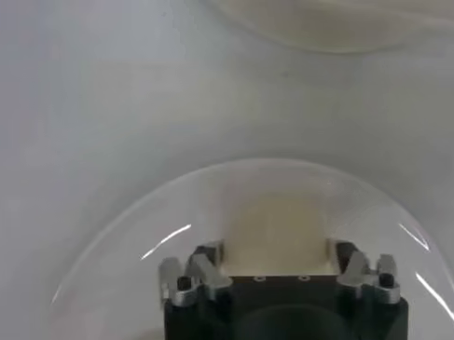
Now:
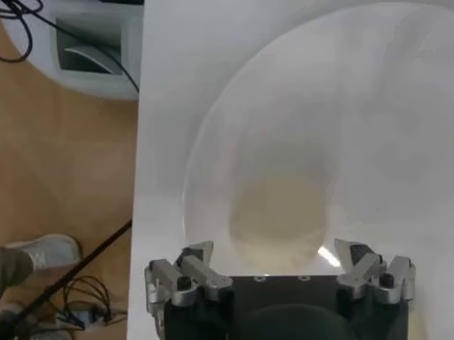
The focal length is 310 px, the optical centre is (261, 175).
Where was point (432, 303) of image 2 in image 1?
out of view
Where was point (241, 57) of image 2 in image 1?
[104, 210]
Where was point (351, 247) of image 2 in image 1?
on the gripper
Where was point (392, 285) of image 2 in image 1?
on the gripper
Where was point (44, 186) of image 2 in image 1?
out of view
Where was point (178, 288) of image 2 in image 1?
on the gripper
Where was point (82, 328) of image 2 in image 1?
out of view
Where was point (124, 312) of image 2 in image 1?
out of view
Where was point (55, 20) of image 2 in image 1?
out of view
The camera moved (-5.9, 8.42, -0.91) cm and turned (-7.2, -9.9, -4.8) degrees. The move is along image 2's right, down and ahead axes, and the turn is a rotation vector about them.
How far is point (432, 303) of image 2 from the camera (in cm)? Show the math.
Match in image 1: out of view, so can't triangulate
Depth ≈ 26.1 cm
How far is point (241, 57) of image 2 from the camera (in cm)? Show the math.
Match in image 1: (104, 210)
Lens distortion: small
Without the rotation = (104, 210) rotated by (7.2, 9.9, 4.8) degrees = (166, 160)
Parallax in y = 160 - 57 = 103 px
Pixels from centre = 160 - 175 = -15 px
Depth = (focal length * move down - pixels from centre * move ahead) / parallax = (310 * 8.42 - (-15) * (-0.91)) / 103 = (2610.2 - 13.65) / 103 = 2596.55 / 103 = 25.2 cm
